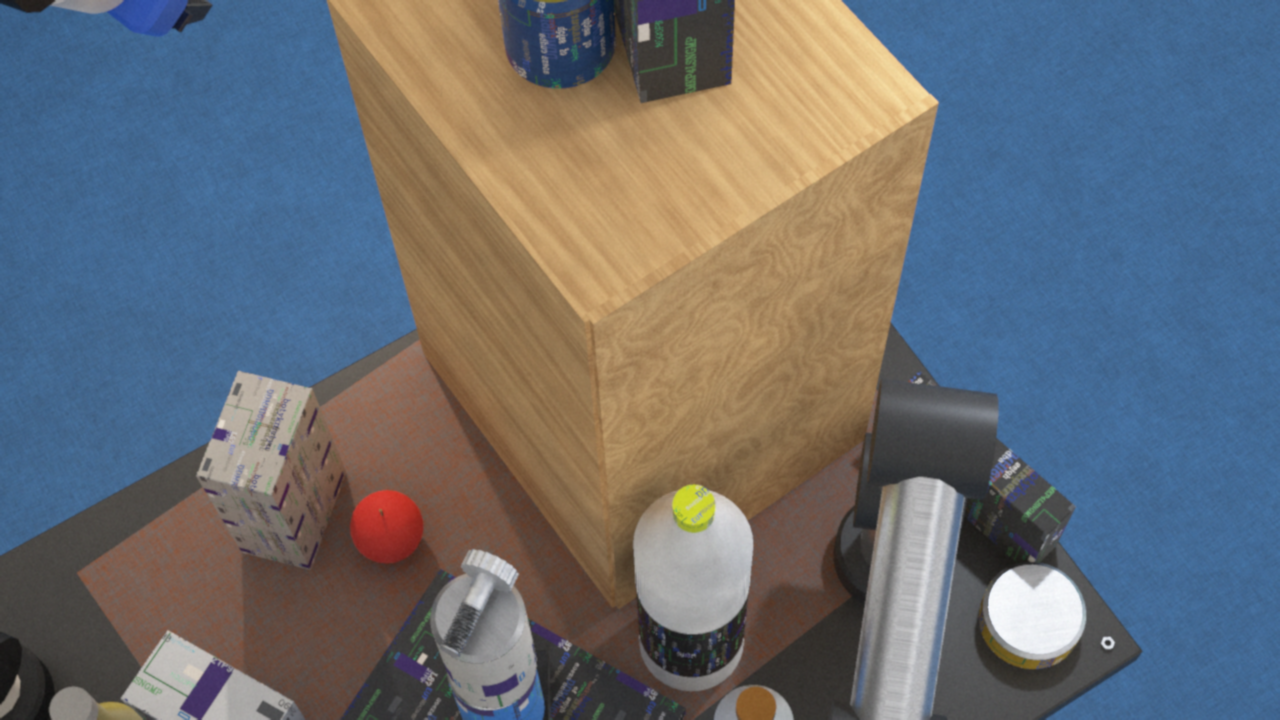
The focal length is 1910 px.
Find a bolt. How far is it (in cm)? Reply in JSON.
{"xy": [477, 596], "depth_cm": 129.4}
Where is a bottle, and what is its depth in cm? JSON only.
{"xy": [692, 587], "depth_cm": 137.5}
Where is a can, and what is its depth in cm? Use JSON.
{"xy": [1032, 615], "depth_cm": 157.9}
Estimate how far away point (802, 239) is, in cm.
124.3
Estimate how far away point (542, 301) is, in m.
1.209
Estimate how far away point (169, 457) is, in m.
2.491
